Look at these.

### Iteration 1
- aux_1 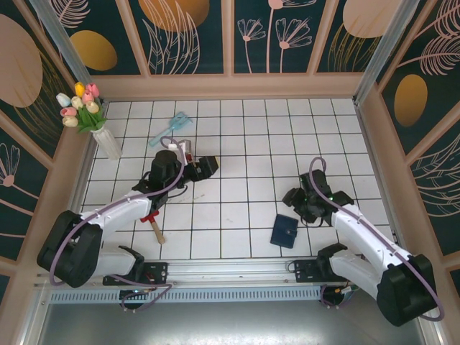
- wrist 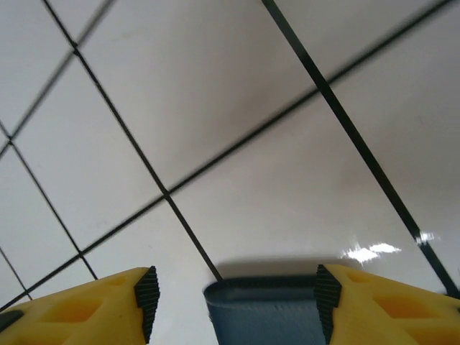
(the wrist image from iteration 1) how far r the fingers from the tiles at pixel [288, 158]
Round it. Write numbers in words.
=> six centimetres

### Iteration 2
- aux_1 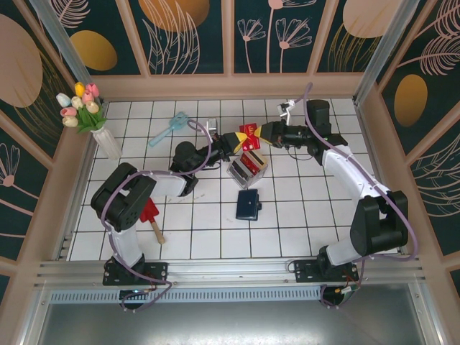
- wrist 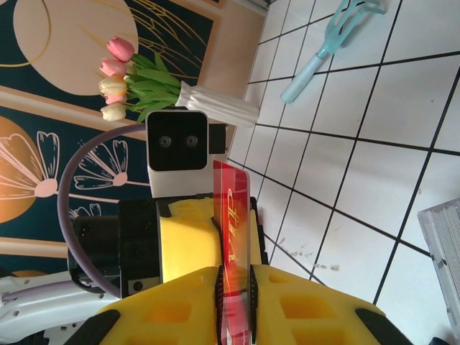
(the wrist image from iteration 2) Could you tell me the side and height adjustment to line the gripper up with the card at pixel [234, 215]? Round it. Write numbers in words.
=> zero centimetres to the left and two centimetres up

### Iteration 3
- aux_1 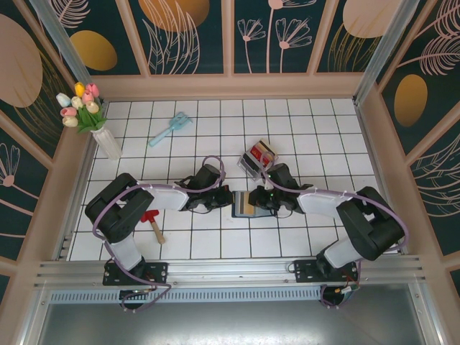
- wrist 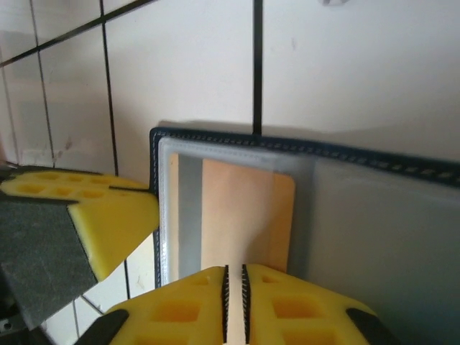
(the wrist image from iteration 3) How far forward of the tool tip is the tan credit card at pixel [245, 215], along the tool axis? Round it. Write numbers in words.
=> two centimetres
